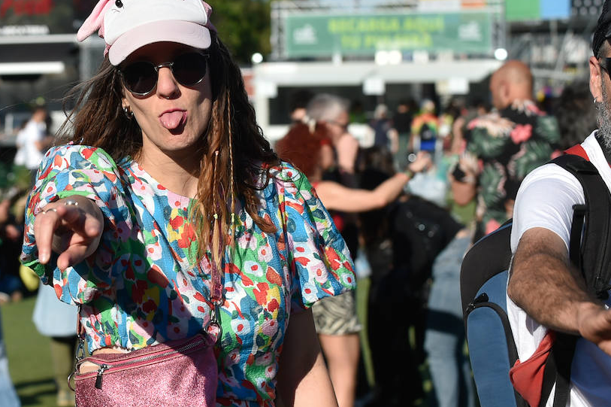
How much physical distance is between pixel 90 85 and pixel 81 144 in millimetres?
176

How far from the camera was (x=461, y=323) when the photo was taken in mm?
7158

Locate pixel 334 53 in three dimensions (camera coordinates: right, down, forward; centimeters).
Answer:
(93, -478, 3590)

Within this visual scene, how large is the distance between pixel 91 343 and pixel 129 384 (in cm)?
19

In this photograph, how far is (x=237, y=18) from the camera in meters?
57.1

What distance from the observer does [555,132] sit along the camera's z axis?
664cm

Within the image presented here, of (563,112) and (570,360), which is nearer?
(570,360)

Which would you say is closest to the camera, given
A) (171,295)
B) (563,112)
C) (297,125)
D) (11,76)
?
(171,295)

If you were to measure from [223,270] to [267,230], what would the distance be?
0.57ft

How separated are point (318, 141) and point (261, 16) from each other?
60.6 meters

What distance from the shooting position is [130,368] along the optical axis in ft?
7.64

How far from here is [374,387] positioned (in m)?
7.91

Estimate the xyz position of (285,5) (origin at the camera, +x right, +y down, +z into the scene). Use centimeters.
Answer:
(-70, -678, 3864)

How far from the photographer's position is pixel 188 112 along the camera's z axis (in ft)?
8.44

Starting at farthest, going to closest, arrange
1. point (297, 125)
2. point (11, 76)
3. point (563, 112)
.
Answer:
point (11, 76) → point (297, 125) → point (563, 112)

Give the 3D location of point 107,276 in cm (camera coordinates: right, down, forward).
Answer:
(-43, 16, 240)

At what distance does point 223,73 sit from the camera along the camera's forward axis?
272cm

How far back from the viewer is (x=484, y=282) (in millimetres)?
2754

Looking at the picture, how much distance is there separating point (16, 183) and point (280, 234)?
20.3 meters

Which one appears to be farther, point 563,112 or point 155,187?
point 563,112

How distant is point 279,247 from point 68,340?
584 centimetres

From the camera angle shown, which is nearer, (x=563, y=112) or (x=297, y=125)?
(x=563, y=112)

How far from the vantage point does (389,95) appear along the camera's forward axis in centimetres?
3961
